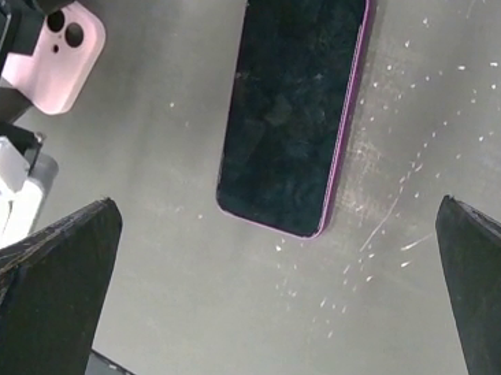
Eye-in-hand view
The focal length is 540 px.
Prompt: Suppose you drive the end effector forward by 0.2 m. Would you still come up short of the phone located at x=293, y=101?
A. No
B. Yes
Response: A

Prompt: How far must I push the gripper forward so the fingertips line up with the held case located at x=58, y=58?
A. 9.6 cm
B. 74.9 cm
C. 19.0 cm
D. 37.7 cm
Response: C

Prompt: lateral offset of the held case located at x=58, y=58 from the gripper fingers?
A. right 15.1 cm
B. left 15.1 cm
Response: B

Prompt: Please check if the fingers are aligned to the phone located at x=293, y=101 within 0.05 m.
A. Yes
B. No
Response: B

